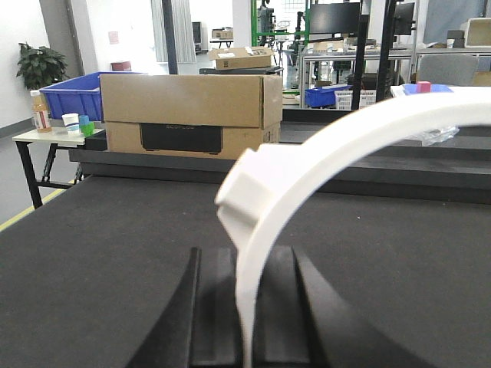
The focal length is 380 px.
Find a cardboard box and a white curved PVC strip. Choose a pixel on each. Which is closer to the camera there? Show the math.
Cardboard box: at (217, 116), depth: about 98.0 cm
White curved PVC strip: at (270, 182), depth: about 8.9 cm
Compare the depths: 8.9 < 98.0
Closer to the camera: white curved PVC strip
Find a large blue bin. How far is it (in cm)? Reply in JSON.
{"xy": [77, 95], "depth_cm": 167.3}
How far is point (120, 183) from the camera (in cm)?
107.2
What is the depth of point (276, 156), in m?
0.10
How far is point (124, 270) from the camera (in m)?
0.71
